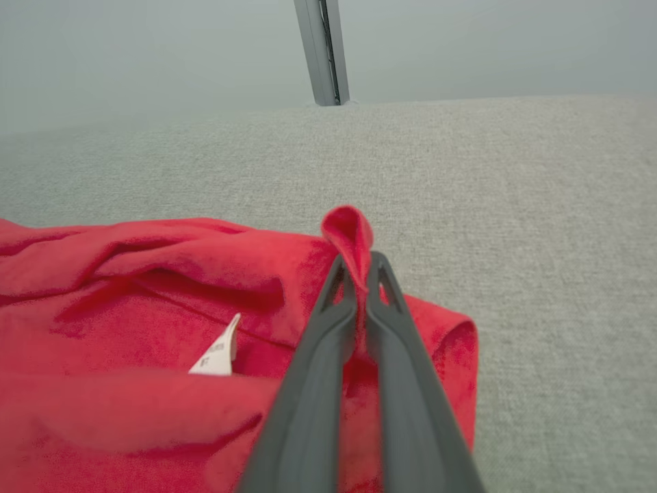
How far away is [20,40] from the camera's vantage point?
615mm

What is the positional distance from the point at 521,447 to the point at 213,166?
234mm

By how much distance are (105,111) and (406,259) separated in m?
0.769

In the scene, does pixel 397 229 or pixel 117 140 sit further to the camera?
pixel 117 140

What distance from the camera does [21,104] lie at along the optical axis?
28.40 inches

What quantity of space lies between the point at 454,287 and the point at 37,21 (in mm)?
814

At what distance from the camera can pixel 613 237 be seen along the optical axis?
0.143m

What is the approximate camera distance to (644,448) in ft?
0.294

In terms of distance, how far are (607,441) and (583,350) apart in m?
0.030

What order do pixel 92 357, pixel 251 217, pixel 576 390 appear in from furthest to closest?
pixel 251 217 > pixel 92 357 > pixel 576 390

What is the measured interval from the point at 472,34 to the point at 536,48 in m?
0.098

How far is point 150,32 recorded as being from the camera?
22.18 inches

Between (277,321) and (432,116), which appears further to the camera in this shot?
(432,116)

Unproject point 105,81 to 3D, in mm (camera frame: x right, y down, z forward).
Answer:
(-414, -306, 647)

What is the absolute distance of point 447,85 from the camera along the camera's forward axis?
1.719 feet

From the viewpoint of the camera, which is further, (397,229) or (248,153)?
(248,153)

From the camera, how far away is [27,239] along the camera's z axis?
0.156 meters

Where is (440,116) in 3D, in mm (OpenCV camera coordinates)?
(89, -105, 257)

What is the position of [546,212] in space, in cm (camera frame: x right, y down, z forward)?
(11.3, -1.8, 16.1)

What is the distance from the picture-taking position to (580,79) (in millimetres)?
464

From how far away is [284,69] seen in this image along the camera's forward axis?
0.564 meters

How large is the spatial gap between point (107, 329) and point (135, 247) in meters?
0.033

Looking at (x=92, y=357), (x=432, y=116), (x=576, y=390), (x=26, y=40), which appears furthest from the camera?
(x=26, y=40)
